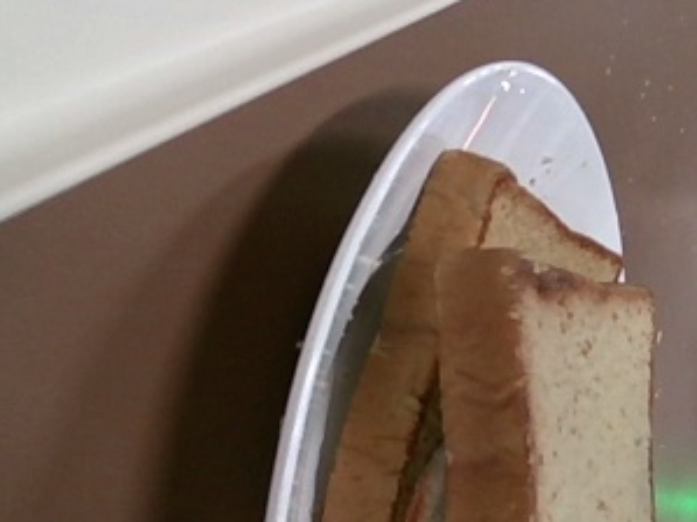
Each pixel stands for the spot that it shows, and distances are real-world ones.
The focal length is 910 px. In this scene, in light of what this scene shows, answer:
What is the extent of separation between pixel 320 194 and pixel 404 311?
36 millimetres

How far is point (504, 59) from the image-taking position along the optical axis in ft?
1.009

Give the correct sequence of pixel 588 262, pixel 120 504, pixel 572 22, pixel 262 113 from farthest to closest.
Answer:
pixel 572 22 > pixel 588 262 > pixel 262 113 > pixel 120 504

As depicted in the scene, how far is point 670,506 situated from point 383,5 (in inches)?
19.16

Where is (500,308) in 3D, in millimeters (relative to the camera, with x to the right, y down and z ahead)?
(29, 9, 175)

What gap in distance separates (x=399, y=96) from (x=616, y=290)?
77 mm

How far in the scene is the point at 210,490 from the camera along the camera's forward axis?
0.593 ft

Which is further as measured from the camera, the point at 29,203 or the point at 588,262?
the point at 588,262

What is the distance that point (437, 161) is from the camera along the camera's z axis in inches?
7.81

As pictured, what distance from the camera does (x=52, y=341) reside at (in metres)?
0.147

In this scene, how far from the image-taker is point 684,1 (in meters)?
0.555

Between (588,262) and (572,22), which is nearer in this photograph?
(588,262)

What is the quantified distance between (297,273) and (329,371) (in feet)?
0.086

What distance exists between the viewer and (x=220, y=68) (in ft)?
0.583

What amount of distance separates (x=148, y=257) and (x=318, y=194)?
0.185ft

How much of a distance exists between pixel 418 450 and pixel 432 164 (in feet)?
0.203

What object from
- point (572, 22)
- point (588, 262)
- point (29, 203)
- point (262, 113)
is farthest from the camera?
point (572, 22)

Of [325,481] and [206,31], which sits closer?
[206,31]

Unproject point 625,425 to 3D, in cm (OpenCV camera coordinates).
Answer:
(7.2, 4.3, 23.2)

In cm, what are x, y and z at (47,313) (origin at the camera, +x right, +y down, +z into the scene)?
(-4.8, 0.9, 14.6)

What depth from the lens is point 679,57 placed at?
550 millimetres

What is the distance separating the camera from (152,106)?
0.162m

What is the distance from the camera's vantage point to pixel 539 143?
9.65 inches
